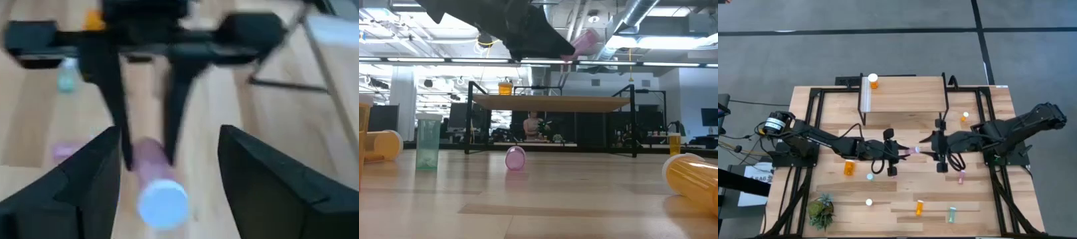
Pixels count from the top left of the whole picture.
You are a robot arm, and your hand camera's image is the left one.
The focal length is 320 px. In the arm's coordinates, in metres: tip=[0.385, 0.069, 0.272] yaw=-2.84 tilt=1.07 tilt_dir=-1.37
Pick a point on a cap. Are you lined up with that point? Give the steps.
Cap: at (163, 203)
Spot straight below the gripper: (137, 210)
Offset right in the image ≈ 0.013 m
Offset up in the image ≈ 0.003 m
Image right, in the arm's axes = (cos(yaw), sin(yaw)) = (cos(-2.84), sin(-2.84)) = (-0.955, -0.297)
Image up, in the arm's axes = (-sin(yaw), cos(yaw)) = (0.297, -0.955)
Move = offset right × image right + offset up × image up = 0.013 × (-0.955, -0.297) + 0.003 × (0.297, -0.955) = (-0.012, -0.007) m
Target = tip + move = (0.385, 0.069) + (-0.012, -0.007) = (0.373, 0.062) m
Length of the move = √((-0.012)² + (-0.007)²) = 0.014 m
Lined up (within 0.02 m)? 0.014 < 0.02, so yes
